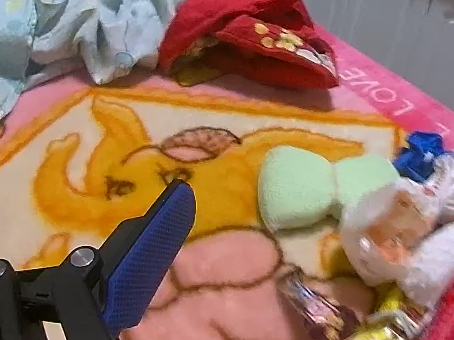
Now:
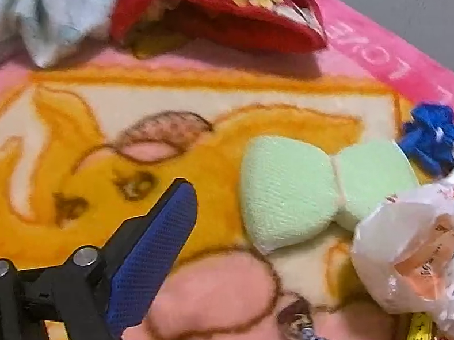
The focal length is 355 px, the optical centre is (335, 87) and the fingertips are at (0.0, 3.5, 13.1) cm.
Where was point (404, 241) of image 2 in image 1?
[374, 212]
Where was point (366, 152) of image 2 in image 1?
[363, 163]
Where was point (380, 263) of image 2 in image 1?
[356, 232]
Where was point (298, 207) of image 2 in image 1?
[302, 201]
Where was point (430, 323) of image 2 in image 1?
[400, 292]
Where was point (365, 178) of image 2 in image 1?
[358, 182]
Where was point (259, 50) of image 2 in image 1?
[281, 86]
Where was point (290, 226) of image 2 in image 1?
[295, 214]
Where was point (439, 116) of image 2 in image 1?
[430, 142]
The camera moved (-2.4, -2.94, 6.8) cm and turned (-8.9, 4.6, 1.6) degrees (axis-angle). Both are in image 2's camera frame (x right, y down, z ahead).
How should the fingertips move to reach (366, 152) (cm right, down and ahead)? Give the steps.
In image 1: (363, 163)
Lens distortion: small
With the camera's turn undone = (363, 163) rotated by (8.9, -4.6, -1.6) degrees = (335, 106)
Parallax in y = 106 - 152 = -46 px
Pixels from centre = 106 - 87 = 19 px
Depth = (focal length · move down - pixels from centre · move ahead) / parallax = (355 · (-2.94) - 19 · 6.8) / (-46) = (-1043.7 - 129.2) / (-46) = -1172.9 / (-46) = 25.5 cm
Right of the camera = (x - centre x) · depth / focal length = (366 - 335) · 25.5 / 355 = 2.2 cm
Down from the camera = (y - centre y) · depth / focal length = (152 - 87) · 25.5 / 355 = 4.7 cm
Offset = (right, down, depth) - fingertips = (2.2, 4.7, 25.5) - (0.0, 3.5, 13.1) = (2.2, 1.2, 12.4) cm
Between the fingers? no
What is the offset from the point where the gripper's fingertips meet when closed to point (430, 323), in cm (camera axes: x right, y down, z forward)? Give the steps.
In image 1: (400, 292)
Lens distortion: too large to triangulate
Depth ≈ 16.6 cm
Right of the camera ≈ 5.5 cm
Down from the camera ≈ 13.6 cm
Offset = (right, down, depth) - fingertips = (5.5, 13.6, 16.6) - (0.0, 3.5, 13.1) = (5.5, 10.1, 3.5) cm
Between the fingers? no
